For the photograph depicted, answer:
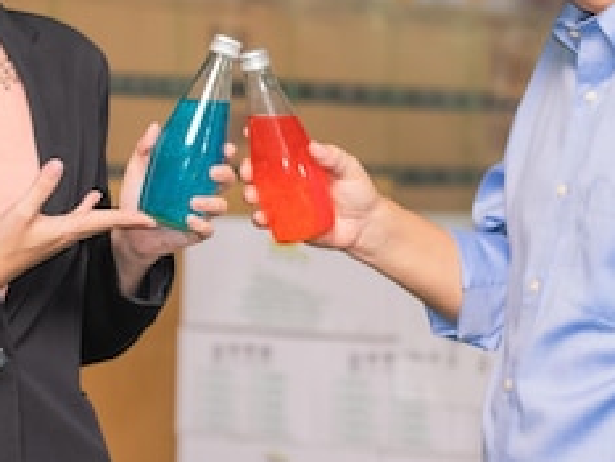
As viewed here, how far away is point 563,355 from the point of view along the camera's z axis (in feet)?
7.06

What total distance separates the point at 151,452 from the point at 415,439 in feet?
2.01

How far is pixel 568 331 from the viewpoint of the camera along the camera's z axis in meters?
2.15

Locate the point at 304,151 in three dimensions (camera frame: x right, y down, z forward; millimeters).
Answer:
(-3, -88, 2450)

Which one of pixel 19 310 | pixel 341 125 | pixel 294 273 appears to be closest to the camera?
pixel 19 310

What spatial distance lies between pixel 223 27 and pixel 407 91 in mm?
913

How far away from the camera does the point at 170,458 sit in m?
4.42

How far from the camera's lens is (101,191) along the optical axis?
2.36m

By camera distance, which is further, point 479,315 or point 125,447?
point 125,447

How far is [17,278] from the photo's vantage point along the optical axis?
226 centimetres

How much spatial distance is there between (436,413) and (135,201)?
5.82 ft

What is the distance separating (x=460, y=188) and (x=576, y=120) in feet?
12.7

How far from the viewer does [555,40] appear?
7.60ft

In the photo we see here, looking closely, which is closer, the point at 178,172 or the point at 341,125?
the point at 178,172

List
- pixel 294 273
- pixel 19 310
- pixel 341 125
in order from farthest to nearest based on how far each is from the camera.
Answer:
1. pixel 341 125
2. pixel 294 273
3. pixel 19 310

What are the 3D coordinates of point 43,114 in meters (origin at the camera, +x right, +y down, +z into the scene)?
(-0.28, -0.12, 2.31)

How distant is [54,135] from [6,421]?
31cm

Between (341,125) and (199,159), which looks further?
(341,125)

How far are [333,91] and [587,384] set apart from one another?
3.44 meters

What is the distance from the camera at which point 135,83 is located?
4.77 metres

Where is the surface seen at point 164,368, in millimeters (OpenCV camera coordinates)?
(-283, 272, 4370)

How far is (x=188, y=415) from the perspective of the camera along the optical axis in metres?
4.27

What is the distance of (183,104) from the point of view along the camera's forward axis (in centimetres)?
235
